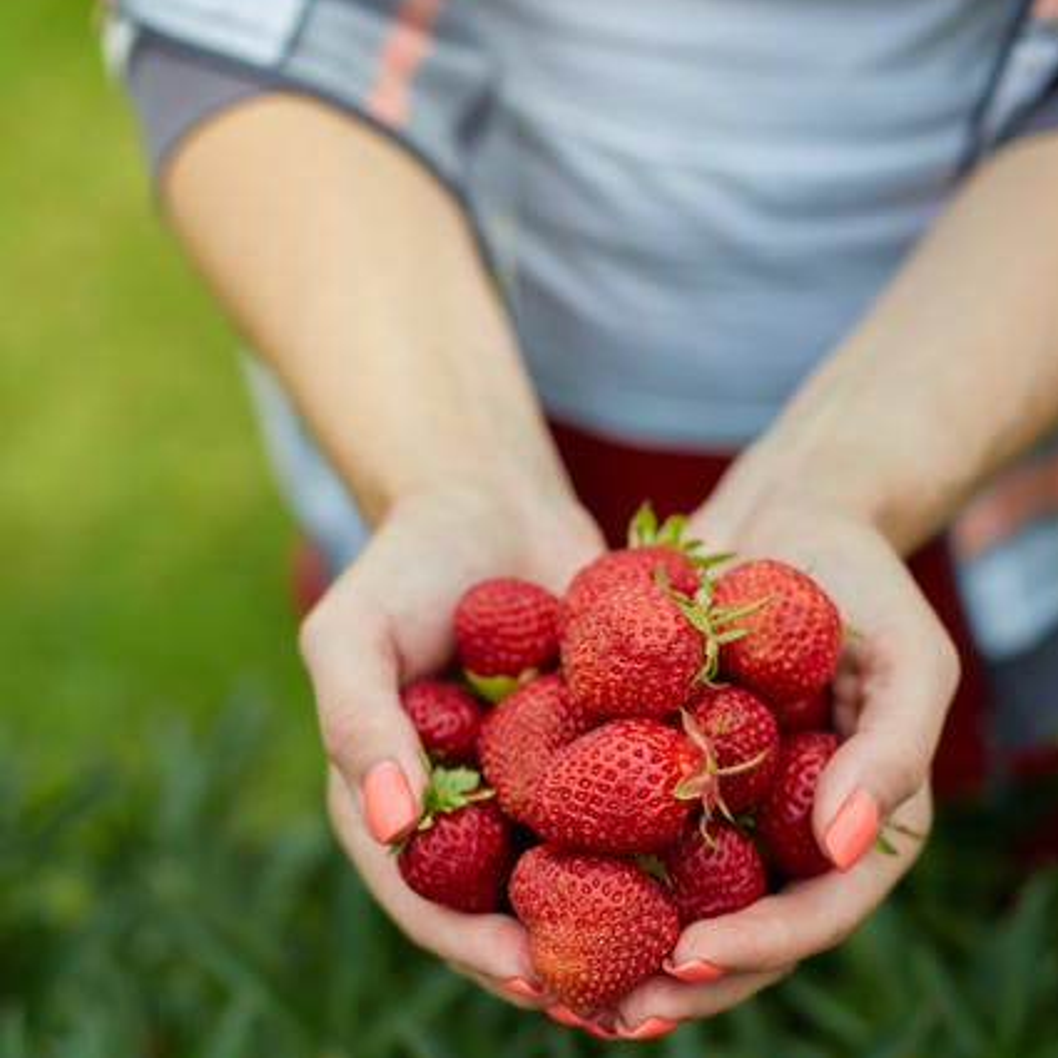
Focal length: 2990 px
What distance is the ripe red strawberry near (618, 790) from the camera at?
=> Somewhere near 75.2cm.
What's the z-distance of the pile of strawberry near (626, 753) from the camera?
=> About 75.6cm from the camera.
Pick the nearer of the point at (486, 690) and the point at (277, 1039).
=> It's the point at (486, 690).
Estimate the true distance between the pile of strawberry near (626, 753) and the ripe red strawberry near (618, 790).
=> My estimate is 1.0cm.
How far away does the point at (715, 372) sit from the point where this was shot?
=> 98.4cm, roughly.
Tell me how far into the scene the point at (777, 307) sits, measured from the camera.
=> 97.4cm or so.
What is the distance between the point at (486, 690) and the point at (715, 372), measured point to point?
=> Best guess: 21.3cm.
